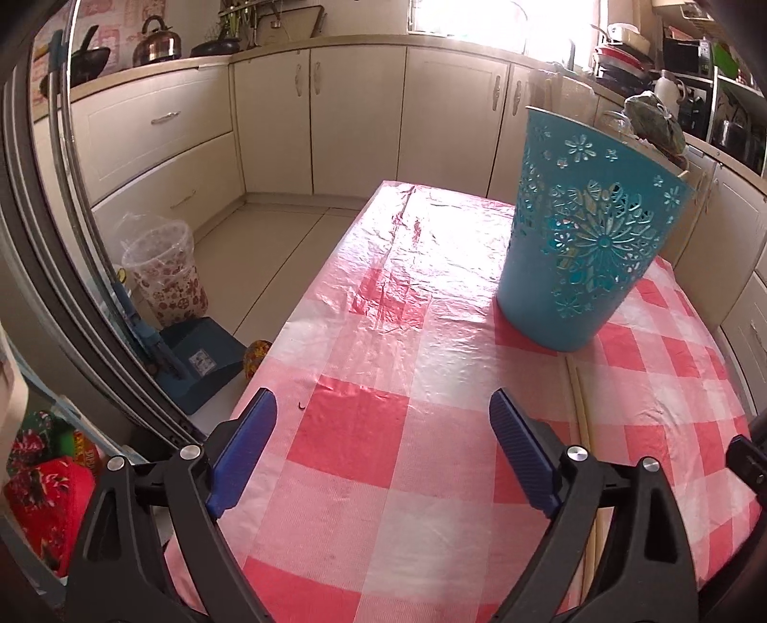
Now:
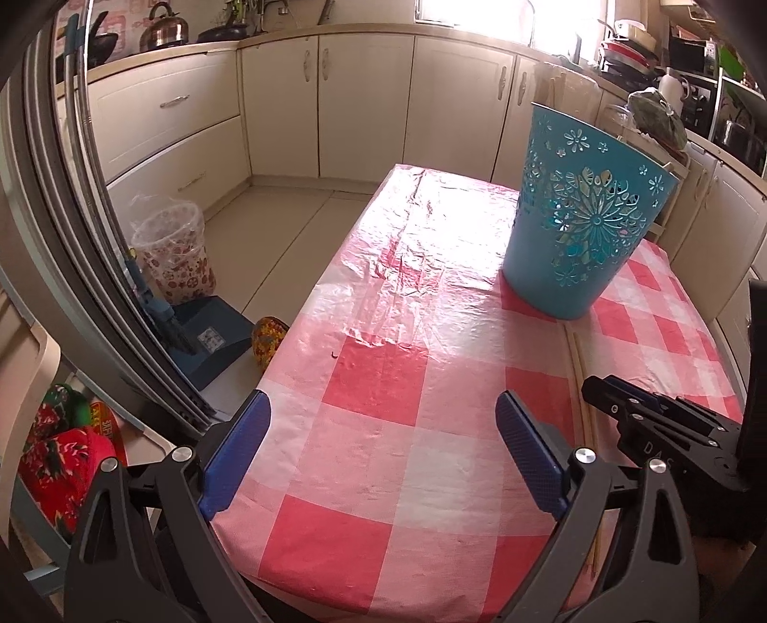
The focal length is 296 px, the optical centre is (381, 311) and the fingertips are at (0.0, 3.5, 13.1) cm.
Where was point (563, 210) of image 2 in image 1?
[565, 231]
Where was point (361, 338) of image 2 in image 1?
[332, 386]
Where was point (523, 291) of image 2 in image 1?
[520, 323]
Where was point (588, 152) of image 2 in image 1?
[594, 161]
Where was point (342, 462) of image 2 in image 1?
[308, 527]
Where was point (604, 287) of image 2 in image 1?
[610, 314]
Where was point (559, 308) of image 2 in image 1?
[560, 340]
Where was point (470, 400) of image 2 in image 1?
[455, 457]
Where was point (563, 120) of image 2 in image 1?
[564, 125]
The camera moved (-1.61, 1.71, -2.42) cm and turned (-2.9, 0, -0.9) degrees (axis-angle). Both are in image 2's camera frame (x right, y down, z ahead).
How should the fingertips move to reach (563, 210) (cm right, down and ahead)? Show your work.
Match in image 1: (565, 231)
Lens distortion: too large to triangulate
Depth ≈ 16.8 cm
Right of the camera ≈ 12.7 cm
Down from the camera ≈ -7.0 cm
From the fingertips = (right, down, depth) − fingertips = (12.7, -7.0, 16.8) − (0.0, 3.5, 13.1) = (12.7, -10.5, 3.7) cm
Between the fingers? no
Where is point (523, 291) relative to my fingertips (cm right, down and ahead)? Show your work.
Match in image 1: (520, 323)
Lens distortion: too large to triangulate
Depth ≈ 23.5 cm
Right of the camera ≈ 12.4 cm
Down from the camera ≈ -1.7 cm
From the fingertips = (right, down, depth) − fingertips = (12.4, -1.7, 23.5) − (0.0, 3.5, 13.1) = (12.4, -5.2, 10.4) cm
Between the fingers? no
